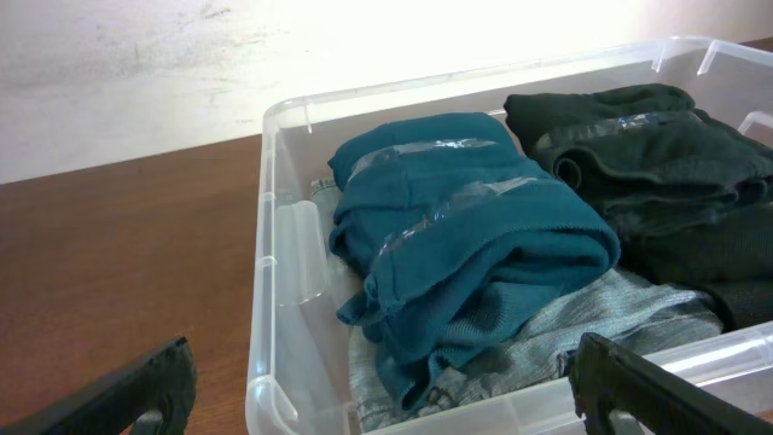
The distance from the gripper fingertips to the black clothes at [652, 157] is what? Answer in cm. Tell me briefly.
That's about 21.0 cm.
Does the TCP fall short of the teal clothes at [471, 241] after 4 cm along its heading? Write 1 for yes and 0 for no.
1
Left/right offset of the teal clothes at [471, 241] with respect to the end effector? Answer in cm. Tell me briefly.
Just about 3.7 cm to the right.
